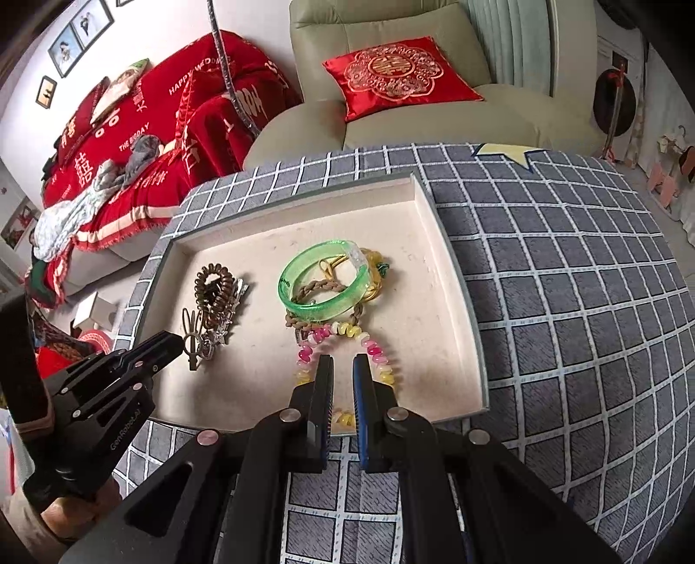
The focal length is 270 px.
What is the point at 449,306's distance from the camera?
18.1 cm

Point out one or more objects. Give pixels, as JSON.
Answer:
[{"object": "red throw", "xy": [127, 140]}, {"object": "beaded bracelet", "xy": [378, 353]}]

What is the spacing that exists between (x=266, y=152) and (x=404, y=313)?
542 mm

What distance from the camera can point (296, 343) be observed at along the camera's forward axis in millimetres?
200

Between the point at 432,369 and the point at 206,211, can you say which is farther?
the point at 206,211

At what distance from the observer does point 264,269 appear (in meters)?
0.25

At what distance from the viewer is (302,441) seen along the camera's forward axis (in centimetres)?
7.2

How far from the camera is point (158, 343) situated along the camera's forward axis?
0.17m

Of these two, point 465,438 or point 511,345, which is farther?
point 511,345

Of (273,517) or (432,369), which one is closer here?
(273,517)

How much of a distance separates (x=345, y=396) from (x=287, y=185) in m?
0.28

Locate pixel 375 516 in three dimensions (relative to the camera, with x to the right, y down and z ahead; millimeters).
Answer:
(22, 139, 124)

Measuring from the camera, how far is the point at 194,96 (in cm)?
63.1

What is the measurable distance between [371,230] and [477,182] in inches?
5.47

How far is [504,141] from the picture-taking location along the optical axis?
436 mm

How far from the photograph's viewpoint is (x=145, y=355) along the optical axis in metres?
0.15

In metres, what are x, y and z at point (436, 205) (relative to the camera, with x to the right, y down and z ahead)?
(0.096, -0.091, 0.243)

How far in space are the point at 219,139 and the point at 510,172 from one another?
0.78 metres
